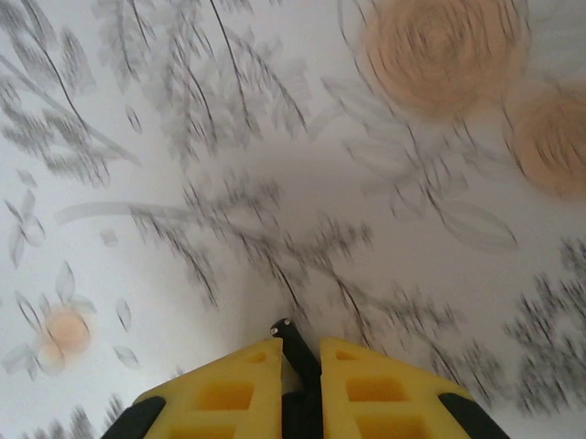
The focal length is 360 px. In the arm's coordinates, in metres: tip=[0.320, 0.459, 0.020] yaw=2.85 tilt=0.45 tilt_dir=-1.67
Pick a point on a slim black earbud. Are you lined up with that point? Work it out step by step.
Slim black earbud: pixel (291, 343)
Going straight down, the gripper lands at: (300, 353)
Error right in the image ≈ -0.003 m
Error up in the image ≈ 0.002 m
Image right, in the arm's axes = (cos(yaw), sin(yaw)) = (cos(2.85), sin(2.85)) = (-0.958, 0.287)
Image up, in the arm's axes = (-sin(yaw), cos(yaw)) = (-0.287, -0.958)
Move = error right * image right + error up * image up = -0.003 * (-0.958, 0.287) + 0.002 * (-0.287, -0.958) = (0.002, -0.003) m
Goal = tip + move = (0.320, 0.459) + (0.002, -0.003) = (0.322, 0.456) m
Distance to move = sqrt(0.002^2 + (-0.003)^2) = 0.004 m
Lined up (within 0.02 m)? 0.004 < 0.02, so yes
